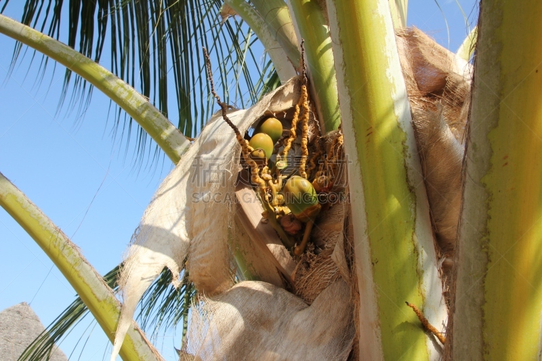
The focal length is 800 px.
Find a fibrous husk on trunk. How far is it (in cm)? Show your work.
Pixel: (193, 212)
Opposite edges: (112, 358), (295, 78)
Apparent size = sqrt((295 - 112)^2 + (358 - 78)^2) = 334 px
Actual size: about 59.2 cm
Distance from the camera = focal length * actual size / apparent size = 800 * 59.2 / 334 = 141.8 cm
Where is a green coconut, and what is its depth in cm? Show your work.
Pixel: (301, 198)
Opposite edges: (291, 177), (311, 219)
Apparent size = sqrt((311 - 291)^2 + (219 - 177)^2) = 47 px
Actual size: about 7.8 cm
Distance from the camera = focal length * actual size / apparent size = 800 * 7.8 / 47 = 132.8 cm
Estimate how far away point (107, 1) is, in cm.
212.0
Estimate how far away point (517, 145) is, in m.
1.024
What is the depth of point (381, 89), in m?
1.222
